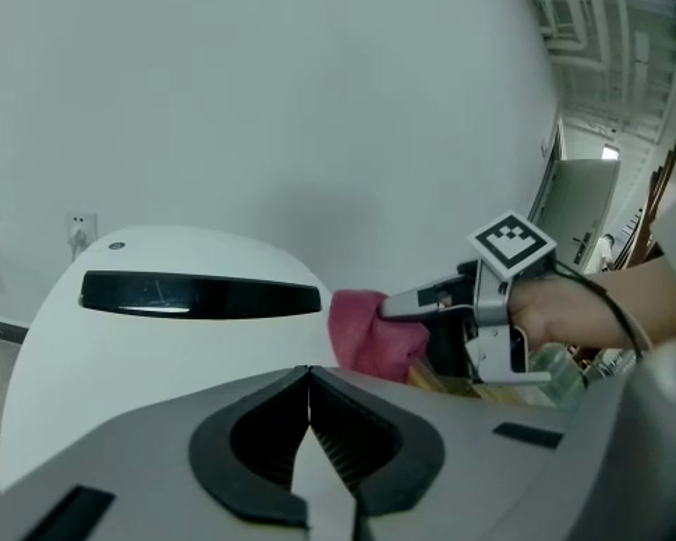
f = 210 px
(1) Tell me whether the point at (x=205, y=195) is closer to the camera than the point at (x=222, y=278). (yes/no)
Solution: no
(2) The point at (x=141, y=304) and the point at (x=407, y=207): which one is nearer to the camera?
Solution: the point at (x=141, y=304)
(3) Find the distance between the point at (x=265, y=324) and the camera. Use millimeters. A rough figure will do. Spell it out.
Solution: two hundred thirty-two millimetres
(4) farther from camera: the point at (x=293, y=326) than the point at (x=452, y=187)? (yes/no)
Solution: no
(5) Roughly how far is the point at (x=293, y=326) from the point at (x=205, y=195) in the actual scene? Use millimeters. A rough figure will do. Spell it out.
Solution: three hundred sixty-eight millimetres
